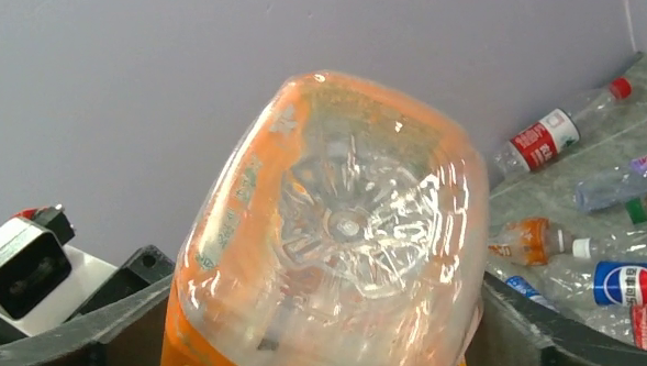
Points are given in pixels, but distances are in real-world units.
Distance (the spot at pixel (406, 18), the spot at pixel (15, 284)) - 57 cm.
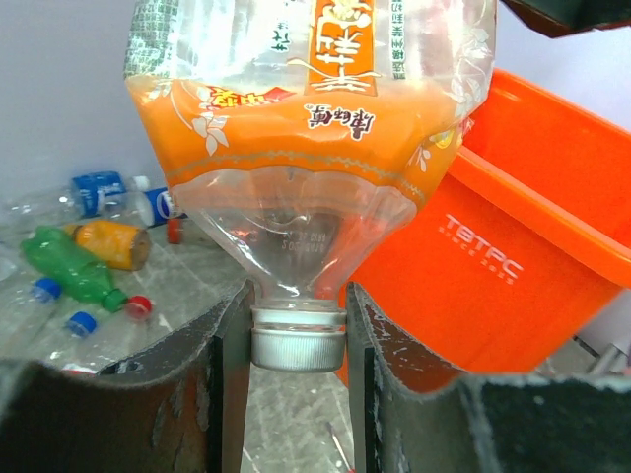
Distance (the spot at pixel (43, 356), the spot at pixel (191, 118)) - 51 cm.
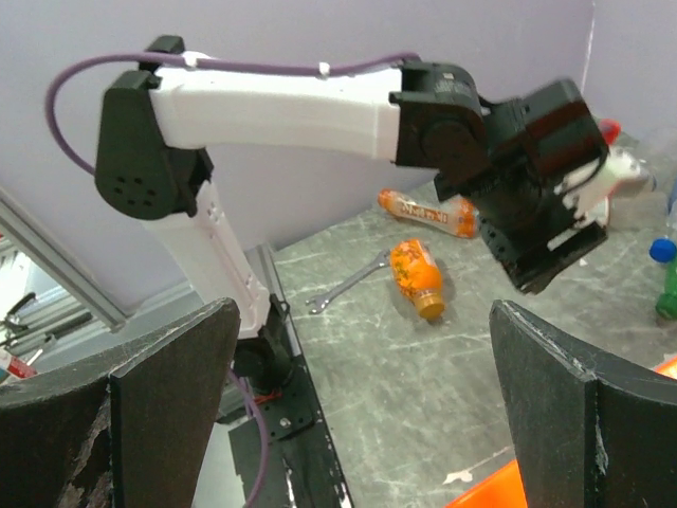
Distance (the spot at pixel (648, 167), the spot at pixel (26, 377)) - 103 cm.
